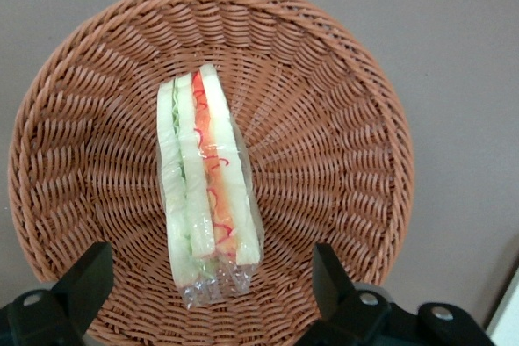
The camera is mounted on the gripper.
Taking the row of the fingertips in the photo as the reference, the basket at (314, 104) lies above it.
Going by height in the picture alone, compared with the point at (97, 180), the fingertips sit lower.
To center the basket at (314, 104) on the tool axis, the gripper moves 3 inches to the right and 2 inches up.
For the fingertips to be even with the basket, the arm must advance 5 inches.
